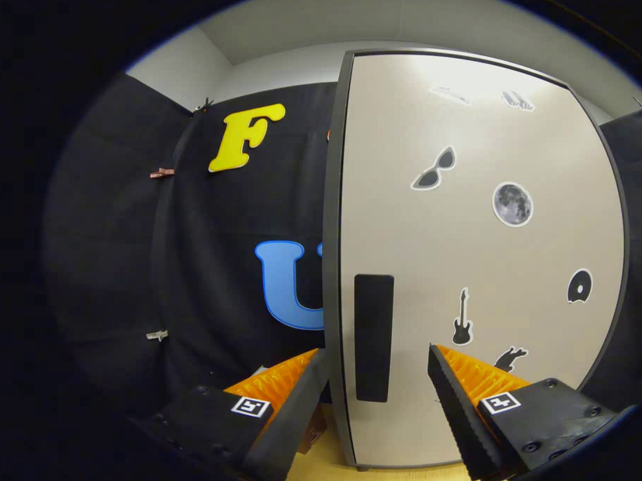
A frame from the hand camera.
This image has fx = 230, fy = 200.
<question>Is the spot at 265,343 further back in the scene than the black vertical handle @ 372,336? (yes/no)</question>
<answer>Yes.</answer>
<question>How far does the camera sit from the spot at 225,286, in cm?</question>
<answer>65.9 centimeters.</answer>
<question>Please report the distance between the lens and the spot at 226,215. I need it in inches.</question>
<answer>26.9 inches.</answer>
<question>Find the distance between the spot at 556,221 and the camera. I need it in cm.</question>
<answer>12.6 centimeters.</answer>
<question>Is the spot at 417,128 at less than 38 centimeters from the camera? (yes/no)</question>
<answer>Yes.</answer>
